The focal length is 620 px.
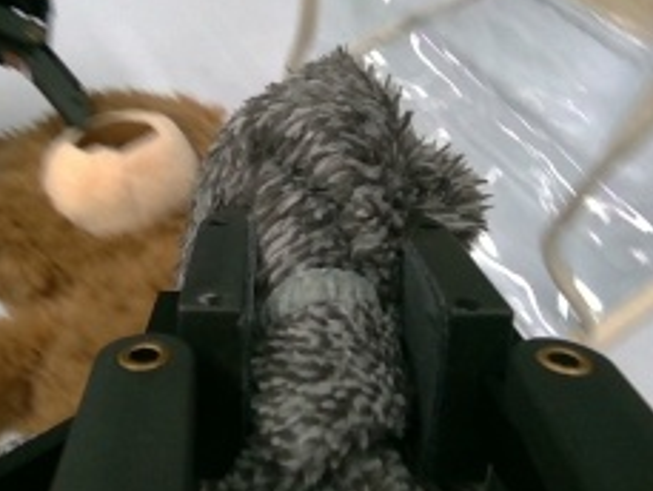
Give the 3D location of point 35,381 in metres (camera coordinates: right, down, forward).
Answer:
(-0.108, 0.050, 0.222)

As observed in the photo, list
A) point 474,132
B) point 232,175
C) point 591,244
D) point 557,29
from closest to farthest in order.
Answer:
1. point 232,175
2. point 591,244
3. point 474,132
4. point 557,29

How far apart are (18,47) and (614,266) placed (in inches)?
11.89

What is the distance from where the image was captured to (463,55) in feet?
1.413

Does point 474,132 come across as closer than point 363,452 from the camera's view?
No

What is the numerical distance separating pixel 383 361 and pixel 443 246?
1.9 centimetres

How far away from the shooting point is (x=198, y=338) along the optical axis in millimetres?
72

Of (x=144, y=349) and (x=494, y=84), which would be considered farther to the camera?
(x=494, y=84)

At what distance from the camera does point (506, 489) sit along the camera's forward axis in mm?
73

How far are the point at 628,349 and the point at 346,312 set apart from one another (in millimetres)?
262

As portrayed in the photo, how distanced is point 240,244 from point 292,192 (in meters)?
0.016

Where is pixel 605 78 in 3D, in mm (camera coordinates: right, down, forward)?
(176, -107, 409)

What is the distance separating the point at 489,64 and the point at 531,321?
0.191m

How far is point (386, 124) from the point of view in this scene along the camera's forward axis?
12.1 centimetres

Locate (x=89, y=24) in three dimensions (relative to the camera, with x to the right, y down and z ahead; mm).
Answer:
(-193, -181, 479)

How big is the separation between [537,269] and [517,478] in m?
0.277

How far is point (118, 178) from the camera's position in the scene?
0.786 ft

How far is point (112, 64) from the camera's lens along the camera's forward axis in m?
0.448

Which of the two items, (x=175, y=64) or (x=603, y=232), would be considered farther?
(x=175, y=64)

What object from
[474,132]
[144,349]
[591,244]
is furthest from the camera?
[474,132]

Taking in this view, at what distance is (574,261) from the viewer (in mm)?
334

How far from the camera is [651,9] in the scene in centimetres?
44.6

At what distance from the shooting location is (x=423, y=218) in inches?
4.42
